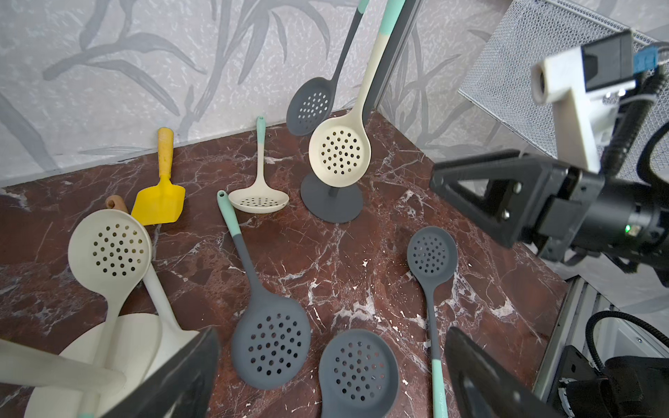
Operator: How far ahead of the fingertips is the cream skimmer at (109, 248), measured along the gripper's pointing direction? Roughly is fine. Say it as you would aloud.
Robot: Twenty centimetres.
Operator: Estimate how far the cream skimmer at (109, 248) sits to the left or right of the gripper tips. Roughly is fine. Say it as you would aloud.
Robot: Thirty centimetres left.
